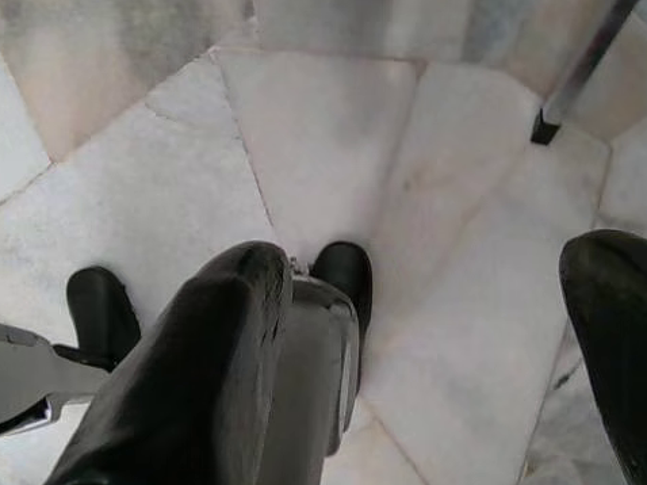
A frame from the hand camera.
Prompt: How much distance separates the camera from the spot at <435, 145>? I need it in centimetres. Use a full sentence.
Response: The distance from the camera to the spot at <435, 145> is 62.5 centimetres.

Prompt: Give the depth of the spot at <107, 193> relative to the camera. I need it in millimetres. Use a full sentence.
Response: The distance from the camera to the spot at <107, 193> is 667 millimetres.

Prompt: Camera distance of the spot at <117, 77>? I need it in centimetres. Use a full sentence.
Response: The estimated depth of the spot at <117, 77> from the camera is 65.6 centimetres.

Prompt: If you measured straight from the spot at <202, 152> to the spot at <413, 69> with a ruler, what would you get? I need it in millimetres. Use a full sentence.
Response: The direct distance between the spot at <202, 152> and the spot at <413, 69> works out to 260 millimetres.

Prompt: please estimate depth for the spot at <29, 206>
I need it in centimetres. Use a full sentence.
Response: The distance between the lens and the spot at <29, 206> is 67.9 centimetres.

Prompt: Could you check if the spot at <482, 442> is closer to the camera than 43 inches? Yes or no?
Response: yes

